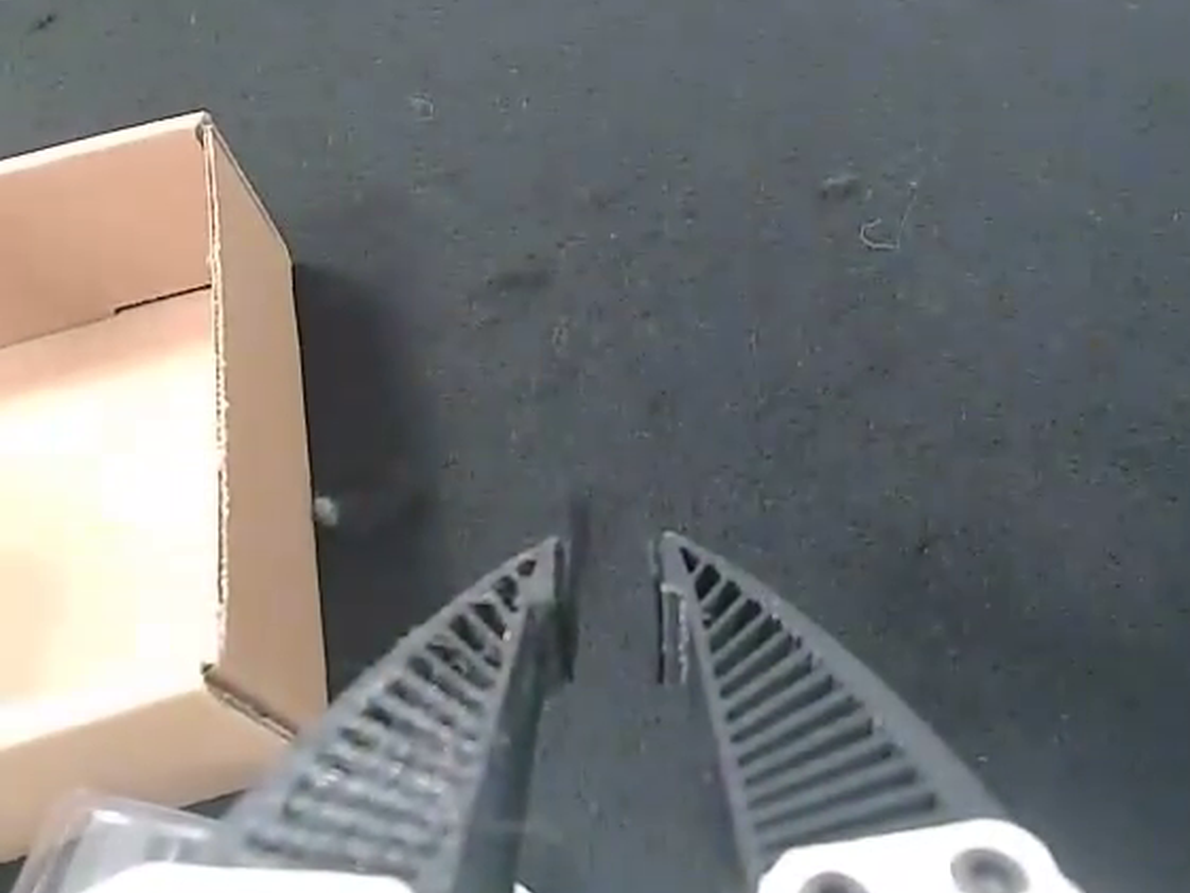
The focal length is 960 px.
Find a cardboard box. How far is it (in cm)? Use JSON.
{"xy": [107, 274], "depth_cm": 23.9}
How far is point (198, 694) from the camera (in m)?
0.150
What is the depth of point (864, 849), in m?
0.081
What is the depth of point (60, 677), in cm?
20.6
